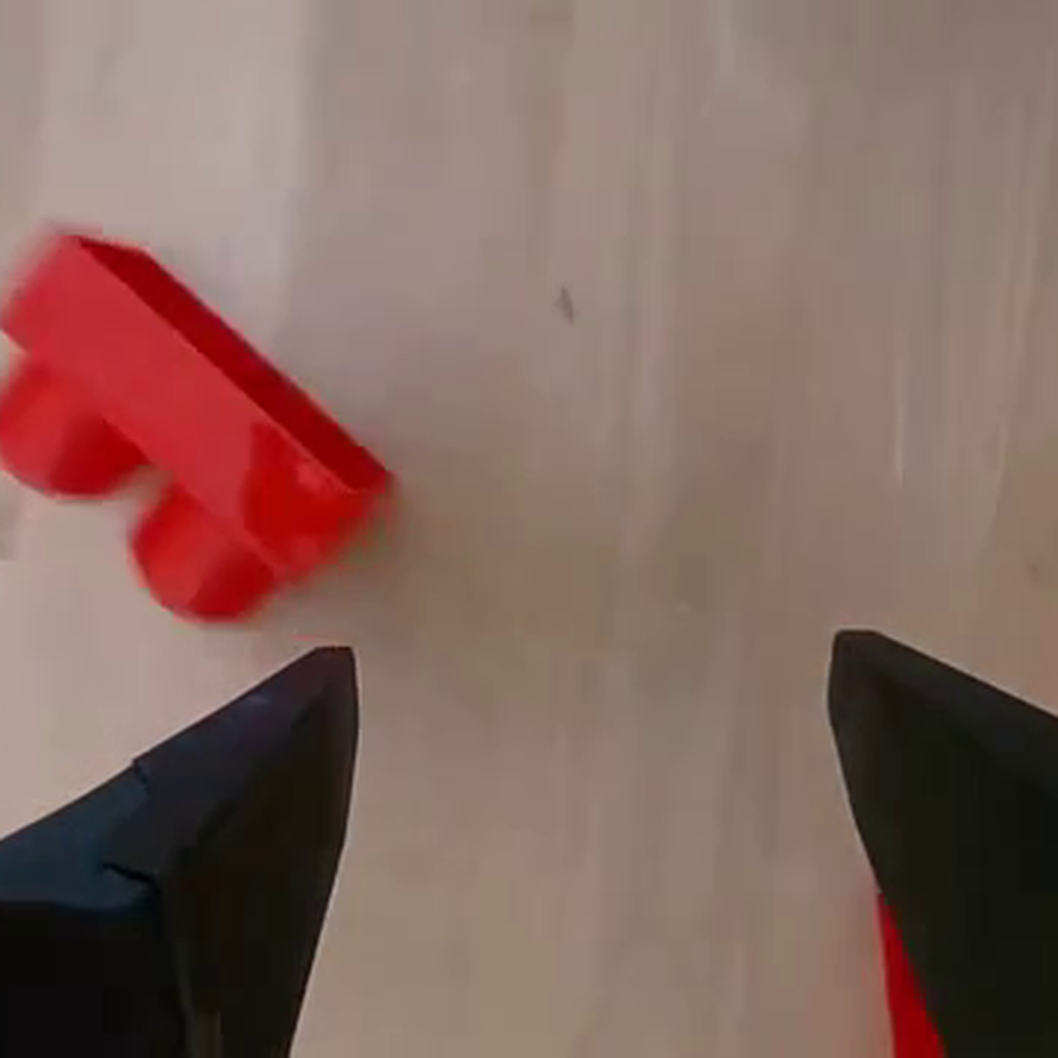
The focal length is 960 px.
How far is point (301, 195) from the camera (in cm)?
16.6
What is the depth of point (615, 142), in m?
0.17
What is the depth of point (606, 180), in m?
0.17
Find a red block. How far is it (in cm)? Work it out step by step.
Pixel: (136, 392)
Edge pixels: (7, 301), (312, 565)
Apparent span = sqrt((312 - 7)**2 + (565 - 301)**2) = 403 px
Real span ~ 5.8 cm
Distance from the camera = focal length * real span / apparent span = 960 * 5.8 / 403 = 13.8 cm
